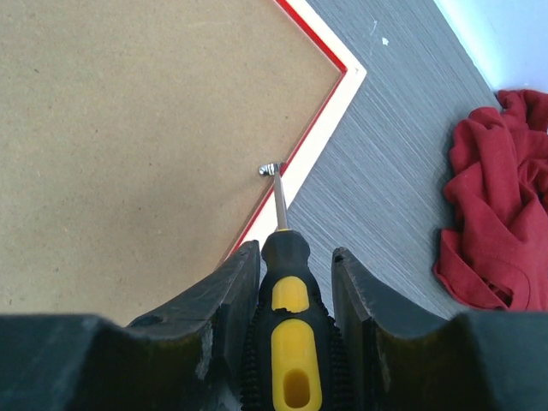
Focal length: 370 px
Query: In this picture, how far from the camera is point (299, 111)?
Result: Somewhere near 28.5 cm.
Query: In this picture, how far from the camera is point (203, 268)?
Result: Somewhere near 23.9 cm.
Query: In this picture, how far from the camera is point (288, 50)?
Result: Somewhere near 28.5 cm.
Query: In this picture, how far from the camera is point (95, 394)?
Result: Somewhere near 4.0 cm.
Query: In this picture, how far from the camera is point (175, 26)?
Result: Somewhere near 24.5 cm.
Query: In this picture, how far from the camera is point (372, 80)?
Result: Somewhere near 33.7 cm.
